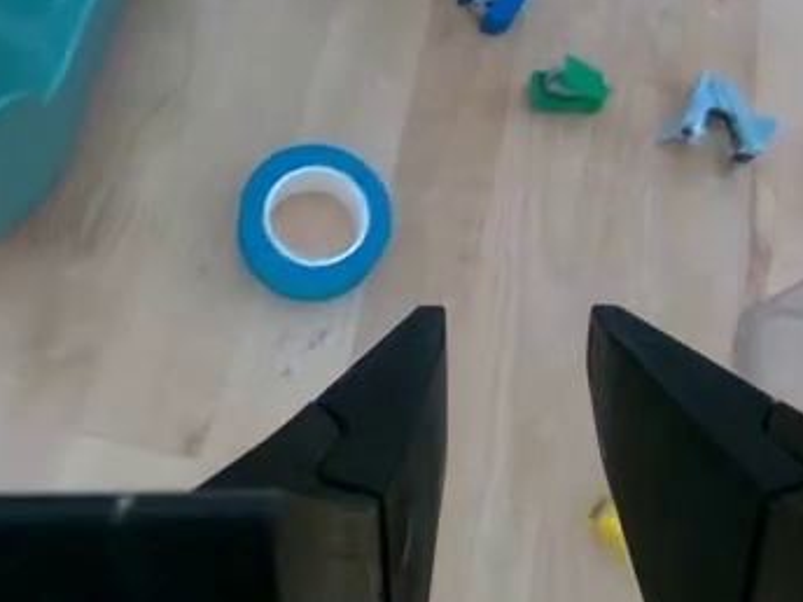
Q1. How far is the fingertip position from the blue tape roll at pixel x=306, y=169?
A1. ~8.5 inches

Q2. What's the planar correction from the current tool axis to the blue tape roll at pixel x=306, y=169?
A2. 2.7 inches left / 1.6 inches down

